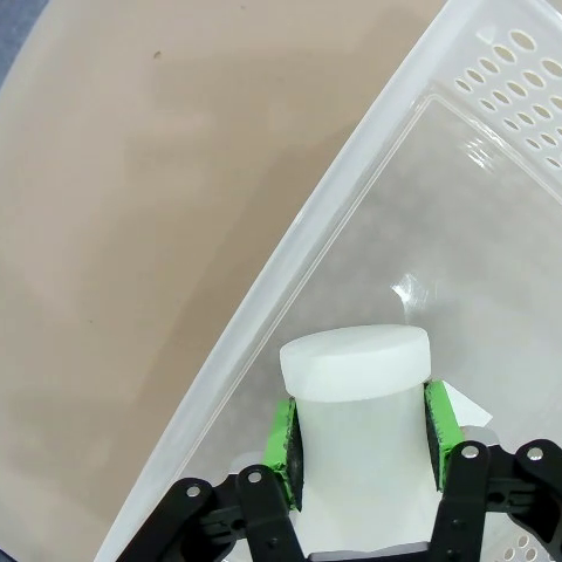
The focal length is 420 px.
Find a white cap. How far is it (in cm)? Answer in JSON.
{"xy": [360, 362], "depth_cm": 11.6}
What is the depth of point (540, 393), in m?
0.194
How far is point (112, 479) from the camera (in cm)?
19.7
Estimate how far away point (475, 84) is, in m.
0.145
